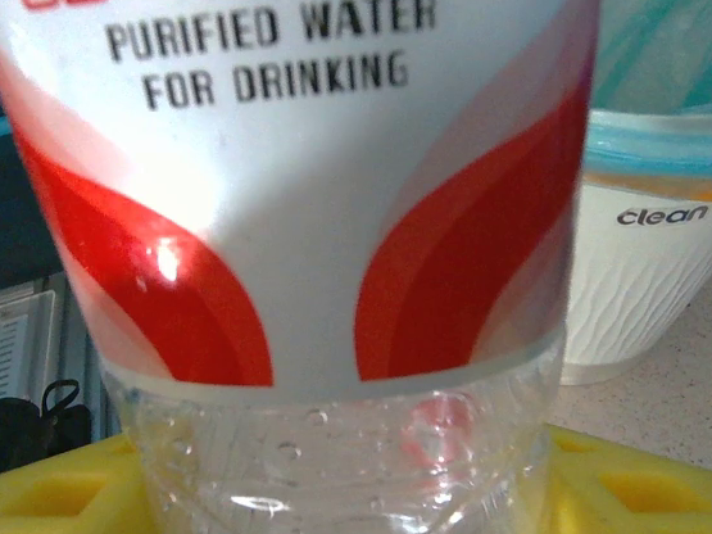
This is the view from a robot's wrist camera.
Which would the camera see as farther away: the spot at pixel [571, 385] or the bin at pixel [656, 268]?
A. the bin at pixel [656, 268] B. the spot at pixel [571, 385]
B. the spot at pixel [571, 385]
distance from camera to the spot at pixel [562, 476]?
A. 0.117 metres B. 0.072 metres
B. 0.072 metres
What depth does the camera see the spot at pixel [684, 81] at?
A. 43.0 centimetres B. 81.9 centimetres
A. 43.0 centimetres
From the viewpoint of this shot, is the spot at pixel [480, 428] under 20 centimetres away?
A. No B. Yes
B. Yes
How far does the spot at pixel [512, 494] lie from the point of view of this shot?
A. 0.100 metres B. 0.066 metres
B. 0.066 metres
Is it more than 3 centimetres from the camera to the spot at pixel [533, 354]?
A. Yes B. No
A. Yes
